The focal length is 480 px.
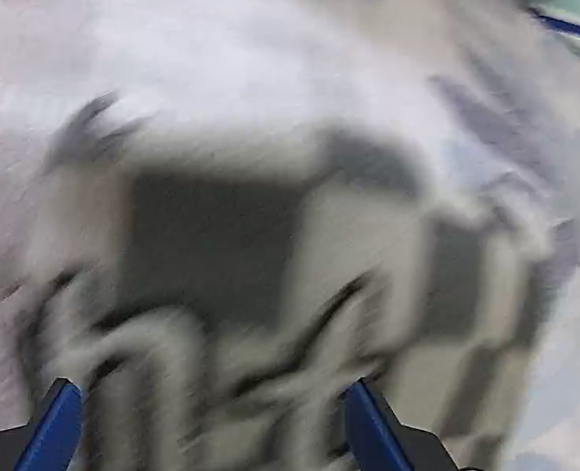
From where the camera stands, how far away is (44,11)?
0.227 metres

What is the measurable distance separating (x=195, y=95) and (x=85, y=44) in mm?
69

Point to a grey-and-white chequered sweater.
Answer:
(253, 268)

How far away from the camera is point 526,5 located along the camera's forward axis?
795 mm

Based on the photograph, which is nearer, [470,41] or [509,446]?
[509,446]

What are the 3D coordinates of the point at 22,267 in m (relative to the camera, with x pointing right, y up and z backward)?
(-0.114, -0.012, -0.185)

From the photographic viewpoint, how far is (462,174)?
39.6cm

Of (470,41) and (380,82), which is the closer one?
(380,82)

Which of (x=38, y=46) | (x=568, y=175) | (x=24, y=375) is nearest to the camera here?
(x=24, y=375)

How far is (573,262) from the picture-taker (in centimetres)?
49.6

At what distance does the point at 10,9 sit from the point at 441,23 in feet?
1.430

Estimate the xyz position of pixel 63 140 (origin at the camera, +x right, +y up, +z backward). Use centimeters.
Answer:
(-10.7, 4.8, -21.2)

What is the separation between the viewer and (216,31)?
29.0 centimetres

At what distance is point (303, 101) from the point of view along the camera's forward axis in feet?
1.023

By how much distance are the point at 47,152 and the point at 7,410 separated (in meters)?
0.120

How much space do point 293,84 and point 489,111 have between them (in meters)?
0.267

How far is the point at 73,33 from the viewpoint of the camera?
0.765 feet

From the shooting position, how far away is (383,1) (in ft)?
1.405
